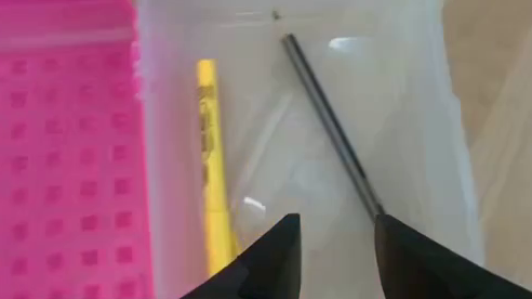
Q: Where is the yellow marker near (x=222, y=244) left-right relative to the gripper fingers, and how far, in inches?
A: left 2 in
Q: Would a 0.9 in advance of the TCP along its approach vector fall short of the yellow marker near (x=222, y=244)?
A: yes
